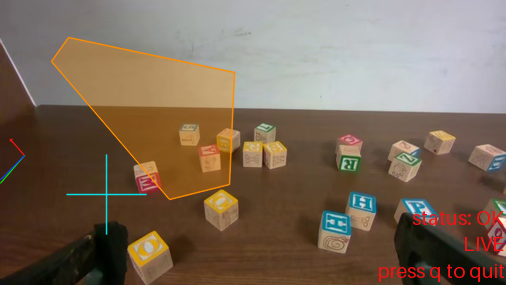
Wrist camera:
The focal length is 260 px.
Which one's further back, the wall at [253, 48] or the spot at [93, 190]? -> the wall at [253, 48]
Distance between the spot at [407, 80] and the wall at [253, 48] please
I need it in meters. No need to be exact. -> 0.36 metres
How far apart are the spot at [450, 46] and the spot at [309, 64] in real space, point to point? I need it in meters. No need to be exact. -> 0.30 metres
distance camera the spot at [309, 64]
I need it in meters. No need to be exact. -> 0.57 metres
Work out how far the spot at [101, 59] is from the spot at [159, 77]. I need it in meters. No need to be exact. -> 0.14 metres
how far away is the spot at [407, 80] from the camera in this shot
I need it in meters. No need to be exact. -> 0.58 metres
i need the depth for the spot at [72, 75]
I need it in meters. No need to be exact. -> 0.60 metres
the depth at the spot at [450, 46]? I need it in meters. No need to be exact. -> 0.54 metres
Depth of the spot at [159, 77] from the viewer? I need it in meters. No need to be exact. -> 0.60 metres
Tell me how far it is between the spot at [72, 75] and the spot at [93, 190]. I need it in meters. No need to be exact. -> 0.38 metres
